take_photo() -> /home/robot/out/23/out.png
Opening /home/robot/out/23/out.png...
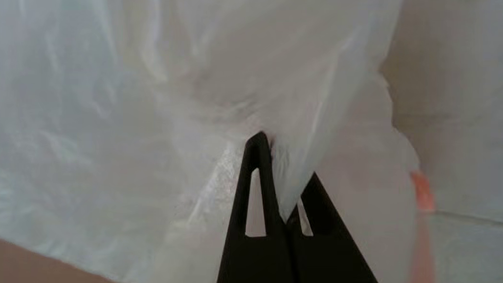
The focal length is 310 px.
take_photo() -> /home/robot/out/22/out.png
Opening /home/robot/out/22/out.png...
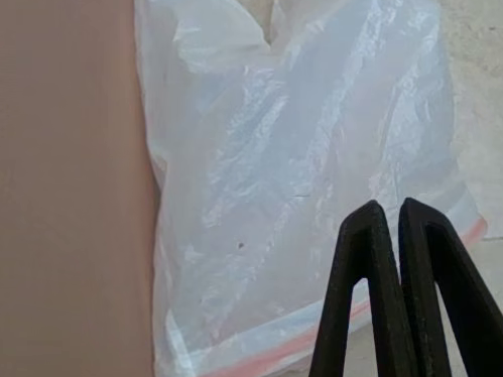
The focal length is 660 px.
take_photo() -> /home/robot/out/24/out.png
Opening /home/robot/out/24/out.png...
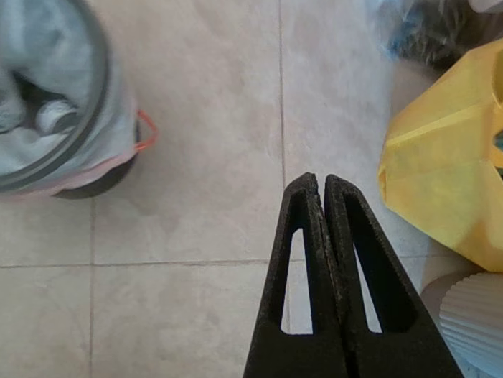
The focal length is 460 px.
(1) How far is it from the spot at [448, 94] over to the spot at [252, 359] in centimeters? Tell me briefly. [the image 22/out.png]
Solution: I get 30.1 cm.
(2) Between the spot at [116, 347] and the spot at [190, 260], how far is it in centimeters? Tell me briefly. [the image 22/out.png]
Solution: 10.7 cm
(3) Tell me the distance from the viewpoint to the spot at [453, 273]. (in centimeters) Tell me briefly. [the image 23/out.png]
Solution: 22.9 cm from the camera.
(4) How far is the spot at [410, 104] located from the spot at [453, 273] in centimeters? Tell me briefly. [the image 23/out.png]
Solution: Close to 14.0 cm.
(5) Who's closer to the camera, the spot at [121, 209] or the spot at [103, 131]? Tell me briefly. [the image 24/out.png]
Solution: Should be the spot at [103, 131].
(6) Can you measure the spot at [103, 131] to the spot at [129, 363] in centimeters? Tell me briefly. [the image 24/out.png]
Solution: 38.1 cm or so.
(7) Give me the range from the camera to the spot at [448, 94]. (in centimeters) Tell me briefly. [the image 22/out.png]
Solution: 60.5 cm from the camera.
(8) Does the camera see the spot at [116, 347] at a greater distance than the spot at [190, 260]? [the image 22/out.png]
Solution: no
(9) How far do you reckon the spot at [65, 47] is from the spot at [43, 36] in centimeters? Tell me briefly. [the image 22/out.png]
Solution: Somewhere around 3.2 cm.
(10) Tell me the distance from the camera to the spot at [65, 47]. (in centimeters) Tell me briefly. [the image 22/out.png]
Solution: 47.9 cm.
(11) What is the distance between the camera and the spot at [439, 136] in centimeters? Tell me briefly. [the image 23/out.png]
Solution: Maybe 18.5 cm.
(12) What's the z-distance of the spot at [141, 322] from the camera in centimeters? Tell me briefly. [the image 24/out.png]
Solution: Roughly 70.3 cm.
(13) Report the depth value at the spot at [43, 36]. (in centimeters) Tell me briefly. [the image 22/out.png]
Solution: Around 44.7 cm.
